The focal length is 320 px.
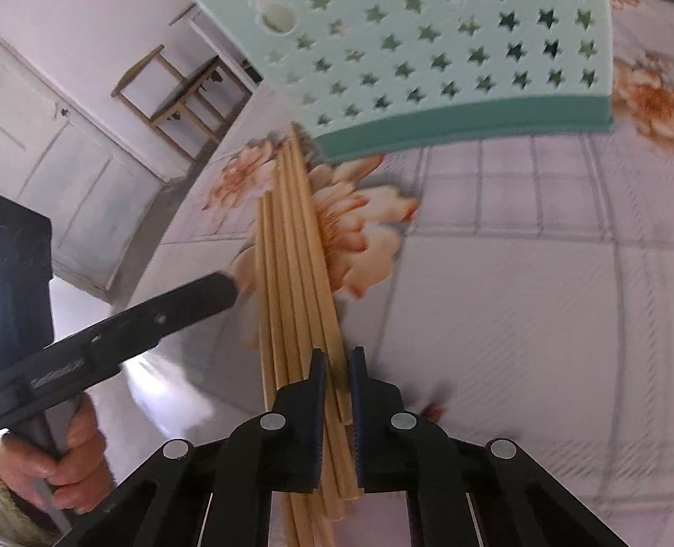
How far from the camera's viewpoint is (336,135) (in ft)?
0.564

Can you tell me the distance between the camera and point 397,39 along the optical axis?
0.356 ft

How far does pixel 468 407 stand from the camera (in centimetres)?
9.6

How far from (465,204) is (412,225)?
0.087 feet

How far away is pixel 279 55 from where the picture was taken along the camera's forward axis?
0.127 m

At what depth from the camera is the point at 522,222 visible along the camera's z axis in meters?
0.116

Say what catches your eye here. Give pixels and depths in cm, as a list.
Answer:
- holder [427,46]: 10.8 cm
- chopsticks [295,254]: 16.8 cm

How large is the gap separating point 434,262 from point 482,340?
39 millimetres

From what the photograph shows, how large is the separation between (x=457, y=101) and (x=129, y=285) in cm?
171.5

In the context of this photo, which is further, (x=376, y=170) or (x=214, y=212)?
(x=214, y=212)

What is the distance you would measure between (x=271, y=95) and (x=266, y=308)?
0.890ft

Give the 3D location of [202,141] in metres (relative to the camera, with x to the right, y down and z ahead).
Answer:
(-0.773, -0.761, 1.611)

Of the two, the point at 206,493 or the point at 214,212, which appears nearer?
the point at 206,493

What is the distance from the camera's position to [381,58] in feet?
0.395

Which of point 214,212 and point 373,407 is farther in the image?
point 214,212

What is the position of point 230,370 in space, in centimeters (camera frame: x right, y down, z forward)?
(-5.6, 5.1, 15.7)

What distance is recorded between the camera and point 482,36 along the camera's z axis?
0.311 ft

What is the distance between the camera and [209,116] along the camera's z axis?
1.615 m
